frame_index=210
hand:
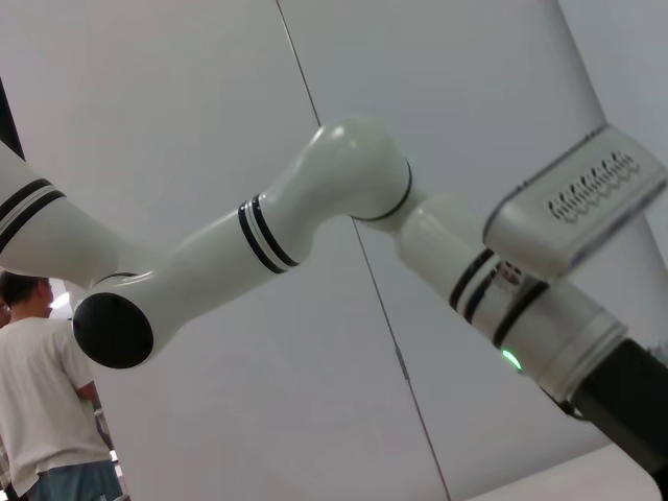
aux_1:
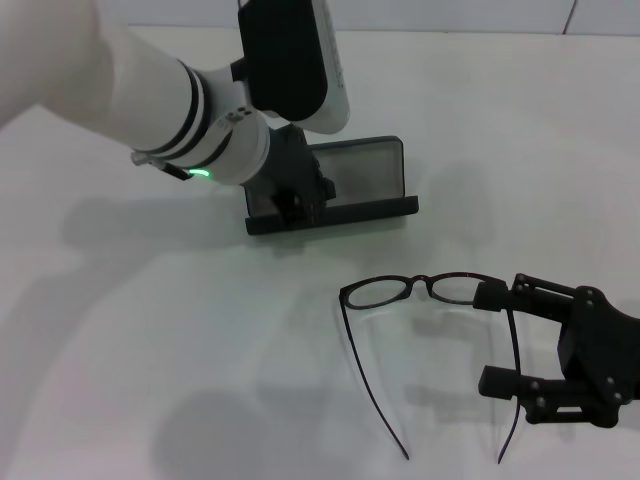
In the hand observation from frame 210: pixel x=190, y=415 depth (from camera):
0.859 m
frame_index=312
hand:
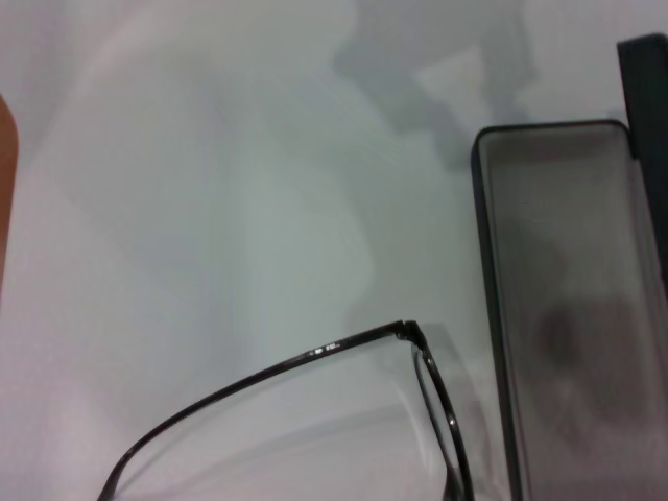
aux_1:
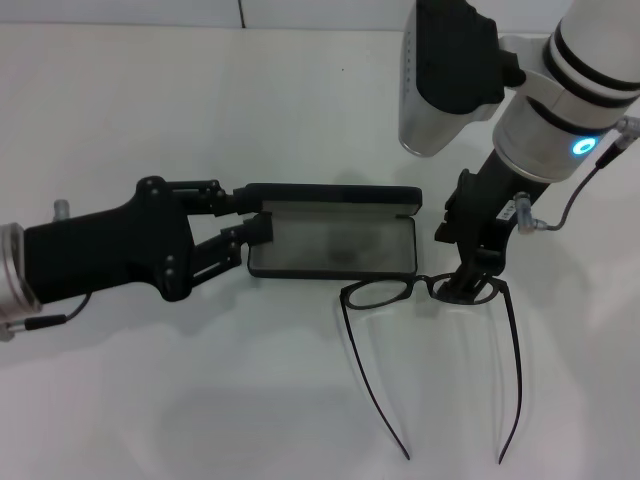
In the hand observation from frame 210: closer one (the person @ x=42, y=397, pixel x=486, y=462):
Pixel x=486, y=462
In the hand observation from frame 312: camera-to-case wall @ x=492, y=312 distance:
0.255 m
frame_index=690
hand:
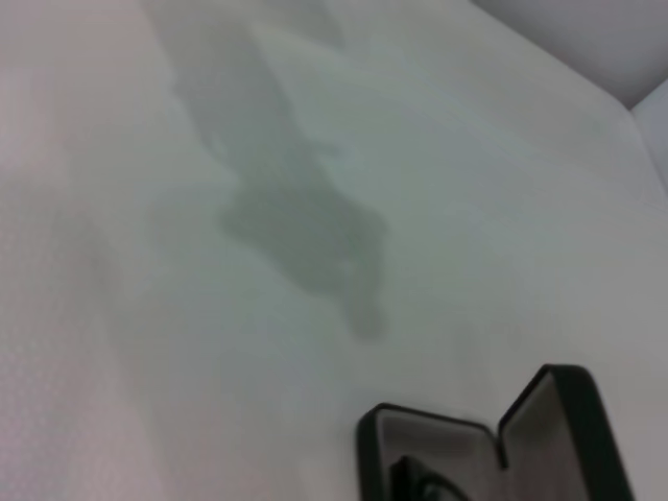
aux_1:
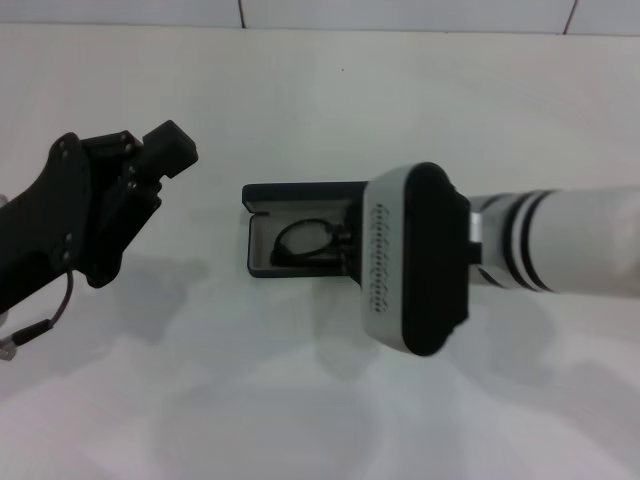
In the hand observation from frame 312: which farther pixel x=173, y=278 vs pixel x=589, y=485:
Pixel x=173, y=278
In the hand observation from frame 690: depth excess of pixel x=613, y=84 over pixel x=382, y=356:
0.341 m
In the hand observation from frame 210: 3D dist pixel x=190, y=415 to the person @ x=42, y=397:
1.929 m
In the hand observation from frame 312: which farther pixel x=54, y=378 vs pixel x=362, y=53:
Pixel x=362, y=53
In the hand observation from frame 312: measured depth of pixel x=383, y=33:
0.302 m
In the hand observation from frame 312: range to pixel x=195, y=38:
0.307 m
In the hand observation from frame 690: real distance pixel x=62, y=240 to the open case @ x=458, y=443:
0.172 m
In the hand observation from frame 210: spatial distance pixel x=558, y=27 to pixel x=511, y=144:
0.178 m
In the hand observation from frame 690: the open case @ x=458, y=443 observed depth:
0.260 m
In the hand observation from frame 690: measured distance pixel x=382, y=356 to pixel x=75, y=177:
0.146 m
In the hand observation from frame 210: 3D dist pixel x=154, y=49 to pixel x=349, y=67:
0.270 m
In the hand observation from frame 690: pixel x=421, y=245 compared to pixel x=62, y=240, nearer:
Pixel x=62, y=240
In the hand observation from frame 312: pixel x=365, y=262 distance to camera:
0.271 m
